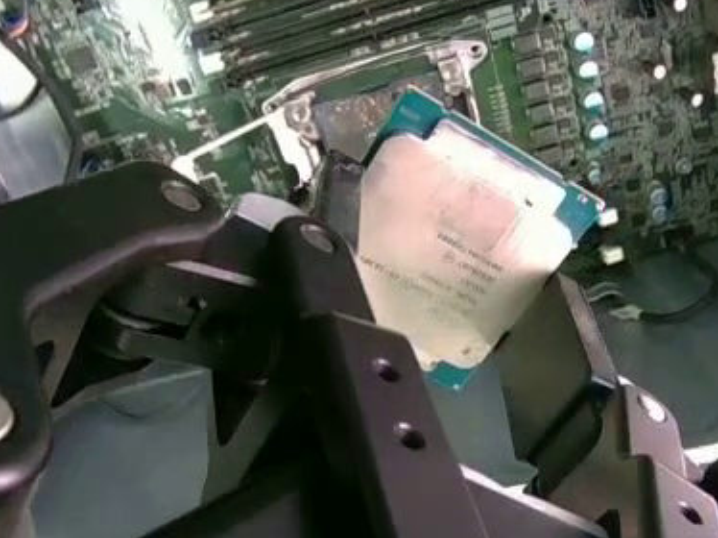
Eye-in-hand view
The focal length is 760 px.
Input: Estimate depth: the flat square silvery cpu at <461, 252>. I need it in inches.
Output: approx. 5.6 inches
Input: I'd like the distance from the camera to the surface at <223, 308>. I need it in inches.
Output: approx. 4.3 inches
Input: Does the surface at <574, 271> appear deeper in the image than the surface at <404, 281>?
Output: yes
